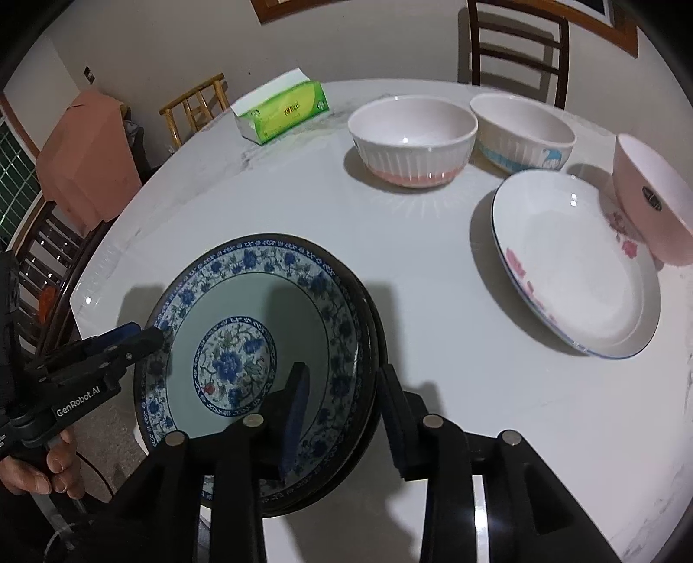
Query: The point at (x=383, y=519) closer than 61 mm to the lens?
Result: No
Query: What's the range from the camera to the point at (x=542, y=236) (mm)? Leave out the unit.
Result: 172
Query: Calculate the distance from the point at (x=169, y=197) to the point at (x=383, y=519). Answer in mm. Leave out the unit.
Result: 509
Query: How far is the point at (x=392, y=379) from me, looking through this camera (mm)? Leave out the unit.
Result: 103
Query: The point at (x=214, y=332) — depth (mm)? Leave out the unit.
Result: 188
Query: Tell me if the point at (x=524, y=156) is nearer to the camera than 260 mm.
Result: Yes
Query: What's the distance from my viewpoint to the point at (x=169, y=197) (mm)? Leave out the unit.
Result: 364
